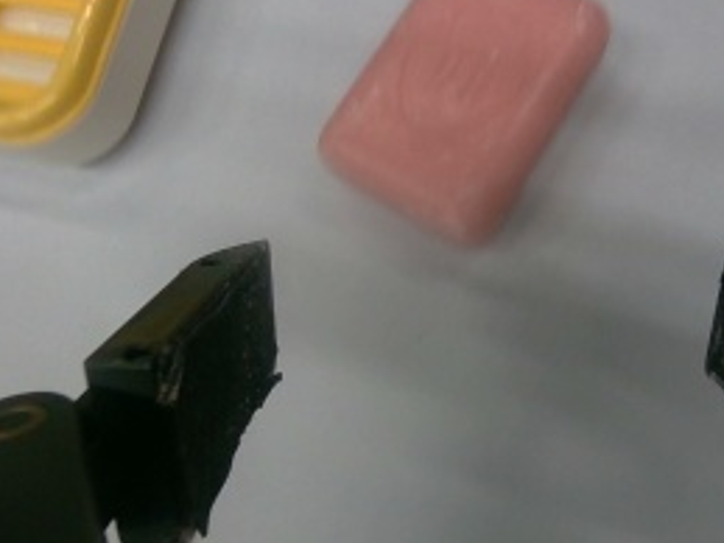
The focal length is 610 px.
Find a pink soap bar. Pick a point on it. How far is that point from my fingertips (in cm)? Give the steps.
Where the fingertips would meet: pixel (479, 301), depth ≈ 11.2 cm
Pink soap bar: pixel (451, 110), depth ≈ 15.8 cm
Forward = object depth − fingertip depth = 15.8 − 11.2 = 4.6 cm
Right of the fingertips ≈ -0.4 cm
Down from the fingertips ≈ -4.6 cm
Total distance = √(forward² + right² + down²) = √(4.6² + (-0.4)² + (-4.6)²) = 6.5 cm
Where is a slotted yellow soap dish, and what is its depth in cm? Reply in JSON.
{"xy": [6, 9], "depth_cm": 20.2}
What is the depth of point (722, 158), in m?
0.18
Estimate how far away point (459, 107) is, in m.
0.16
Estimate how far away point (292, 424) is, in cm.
17.4
